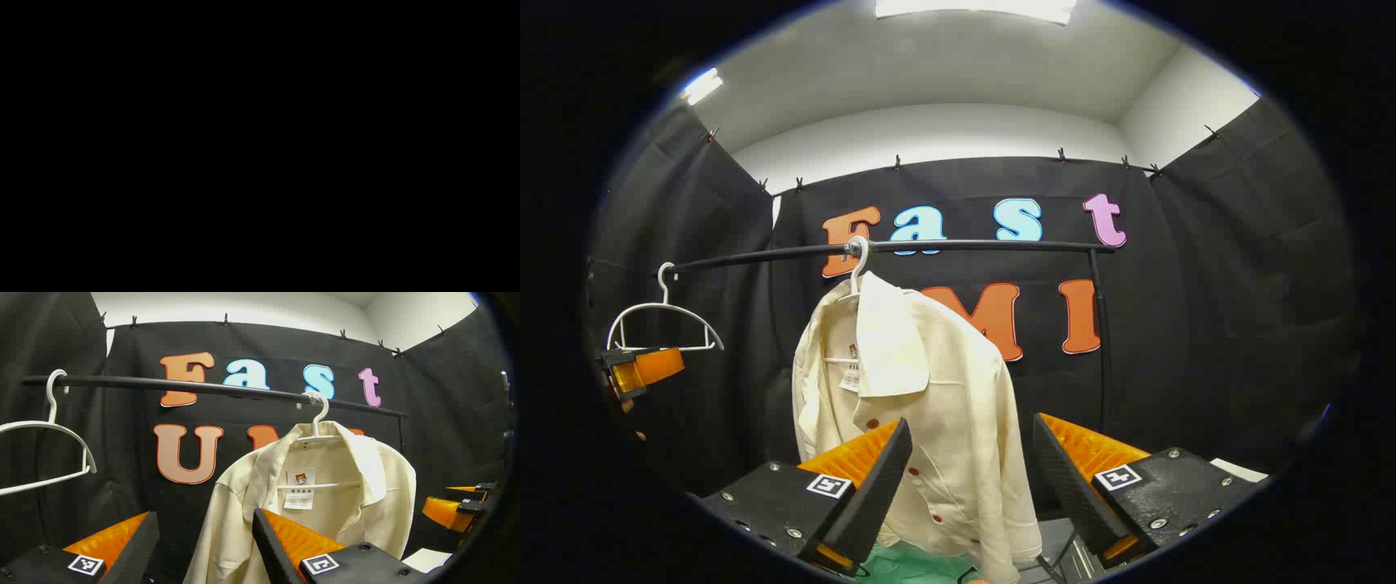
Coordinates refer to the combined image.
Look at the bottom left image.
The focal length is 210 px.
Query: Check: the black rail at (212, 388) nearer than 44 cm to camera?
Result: yep
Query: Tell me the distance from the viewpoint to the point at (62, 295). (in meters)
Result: 0.269 m
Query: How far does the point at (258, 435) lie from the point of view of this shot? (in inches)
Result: 35.4 in
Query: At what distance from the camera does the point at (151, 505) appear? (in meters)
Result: 0.844 m
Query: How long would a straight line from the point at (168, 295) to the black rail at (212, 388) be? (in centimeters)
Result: 160.8 cm
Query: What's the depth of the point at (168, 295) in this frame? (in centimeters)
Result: 115.1 cm
